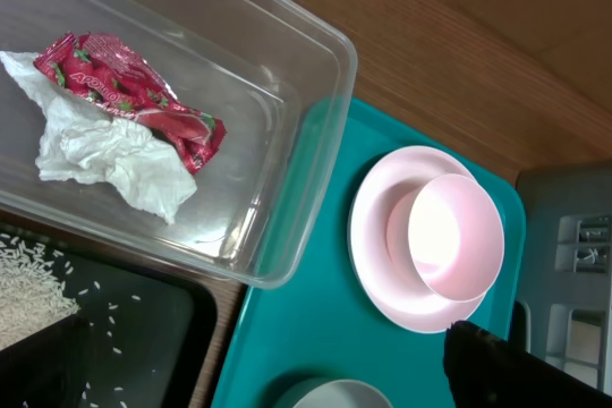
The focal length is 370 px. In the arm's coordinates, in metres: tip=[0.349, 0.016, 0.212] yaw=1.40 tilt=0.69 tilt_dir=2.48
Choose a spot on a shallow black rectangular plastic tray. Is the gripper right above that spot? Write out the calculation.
Shallow black rectangular plastic tray: at (162, 329)
Going straight down, the gripper lands at: (170, 282)
Error right in the picture ≈ -0.004 m
Error up in the picture ≈ -0.037 m
Picture right, in the arm's axes = (cos(yaw), sin(yaw)) = (cos(1.40), sin(1.40)) = (0.170, 0.985)
Picture up, in the arm's axes = (-sin(yaw), cos(yaw)) = (-0.985, 0.170)
Move = error right × picture right + error up × picture up = -0.004 × (0.170, 0.985) + (-0.037) × (-0.985, 0.170) = (0.036, -0.010) m
Target = tip + move = (0.349, 0.016) + (0.036, -0.010) = (0.385, 0.006) m
Length of the move = √(0.036² + (-0.010)²) = 0.037 m
Lined up (within 0.02 m)? 0.037 ≥ 0.02, so no
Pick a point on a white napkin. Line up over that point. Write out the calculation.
White napkin: at (100, 147)
Going straight down, the gripper lands at: (170, 282)
Error right in the picture ≈ -0.056 m
Error up in the picture ≈ 0.095 m
Picture right, in the arm's axes = (cos(yaw), sin(yaw)) = (cos(1.40), sin(1.40)) = (0.170, 0.985)
Picture up, in the arm's axes = (-sin(yaw), cos(yaw)) = (-0.985, 0.170)
Move = error right × picture right + error up × picture up = -0.056 × (0.170, 0.985) + 0.095 × (-0.985, 0.170) = (-0.103, -0.039) m
Target = tip + move = (0.349, 0.016) + (-0.103, -0.039) = (0.246, -0.023) m
Length of the move = √((-0.103)² + (-0.039)²) = 0.110 m
Already lined up (within 0.02 m)? 0.110 ≥ 0.02, so no
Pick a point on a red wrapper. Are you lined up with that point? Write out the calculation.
Red wrapper: at (86, 62)
Going straight down, the gripper lands at: (170, 282)
Error right in the picture ≈ -0.068 m
Error up in the picture ≈ 0.150 m
Picture right, in the arm's axes = (cos(yaw), sin(yaw)) = (cos(1.40), sin(1.40)) = (0.170, 0.985)
Picture up, in the arm's axes = (-sin(yaw), cos(yaw)) = (-0.985, 0.170)
Move = error right × picture right + error up × picture up = -0.068 × (0.170, 0.985) + 0.150 × (-0.985, 0.170) = (-0.159, -0.041) m
Target = tip + move = (0.349, 0.016) + (-0.159, -0.041) = (0.190, -0.025) m
Length of the move = √((-0.159)² + (-0.041)²) = 0.164 m
Lined up (within 0.02 m)? 0.164 ≥ 0.02, so no
